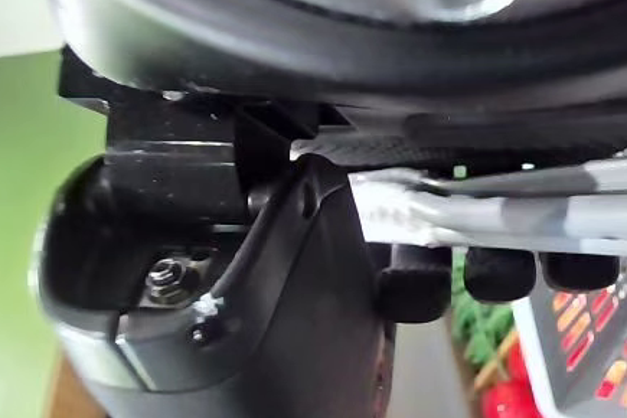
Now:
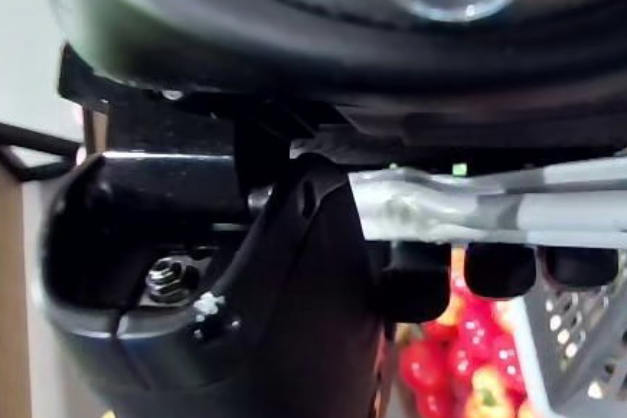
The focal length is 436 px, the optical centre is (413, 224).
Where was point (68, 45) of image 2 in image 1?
on the gripper
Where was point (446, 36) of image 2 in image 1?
on the gripper
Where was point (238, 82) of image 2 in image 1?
on the gripper
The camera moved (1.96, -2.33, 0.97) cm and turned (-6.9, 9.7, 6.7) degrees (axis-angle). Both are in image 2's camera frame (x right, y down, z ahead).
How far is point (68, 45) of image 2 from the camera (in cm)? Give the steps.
In image 1: it moves with the camera, so can't triangulate
Depth ≈ 5.7 cm
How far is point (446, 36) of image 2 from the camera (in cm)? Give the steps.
In image 1: it moves with the camera, so can't triangulate
Depth ≈ 4.7 cm
